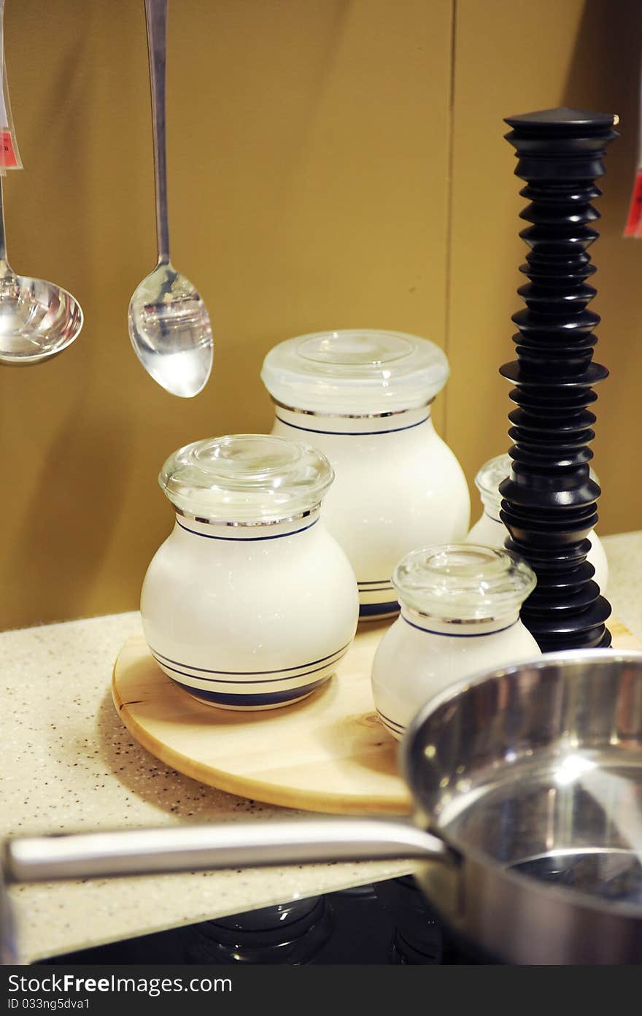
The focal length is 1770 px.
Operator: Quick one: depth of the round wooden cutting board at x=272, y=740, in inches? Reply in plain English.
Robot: The depth is 40.7 inches.
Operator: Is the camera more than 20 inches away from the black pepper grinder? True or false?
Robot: true
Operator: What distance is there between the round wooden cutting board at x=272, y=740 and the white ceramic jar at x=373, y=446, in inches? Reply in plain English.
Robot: roughly 8.3 inches
